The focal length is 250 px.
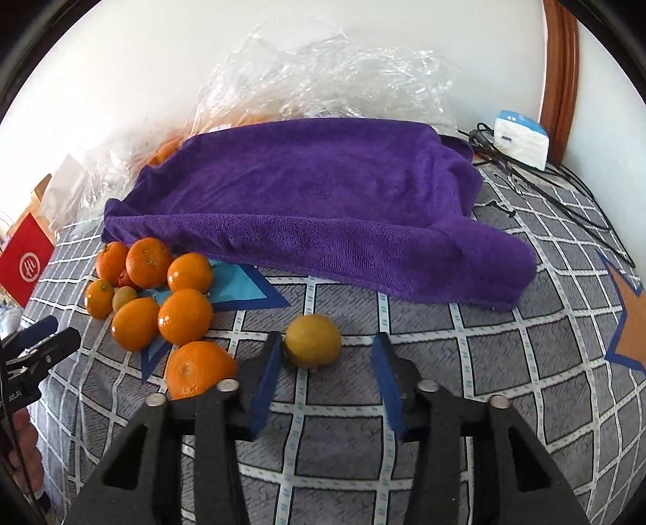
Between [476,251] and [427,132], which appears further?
[427,132]

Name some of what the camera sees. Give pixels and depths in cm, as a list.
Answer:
- stray yellow fruit [313, 340]: 10.6 cm

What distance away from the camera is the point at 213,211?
0.691 feet

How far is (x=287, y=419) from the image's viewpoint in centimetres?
10.3

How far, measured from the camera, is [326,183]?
216mm

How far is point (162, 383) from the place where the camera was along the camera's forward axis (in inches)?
4.51

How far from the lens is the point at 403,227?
124mm

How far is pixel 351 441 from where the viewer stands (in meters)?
0.094

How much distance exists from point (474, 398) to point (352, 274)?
0.097 metres

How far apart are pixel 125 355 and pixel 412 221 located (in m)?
0.233

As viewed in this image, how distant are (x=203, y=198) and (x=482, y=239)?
0.821 feet

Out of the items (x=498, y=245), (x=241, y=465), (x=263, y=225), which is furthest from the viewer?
(x=263, y=225)

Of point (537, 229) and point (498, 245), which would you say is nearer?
point (498, 245)

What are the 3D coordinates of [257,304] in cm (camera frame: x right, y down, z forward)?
(-4.3, 1.8, 14.8)

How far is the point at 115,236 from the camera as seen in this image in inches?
7.74

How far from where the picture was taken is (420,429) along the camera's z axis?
0.057m

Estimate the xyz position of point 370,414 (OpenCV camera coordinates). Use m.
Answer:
(0.020, 0.065, 0.101)

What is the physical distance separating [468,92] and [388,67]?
0.187 metres
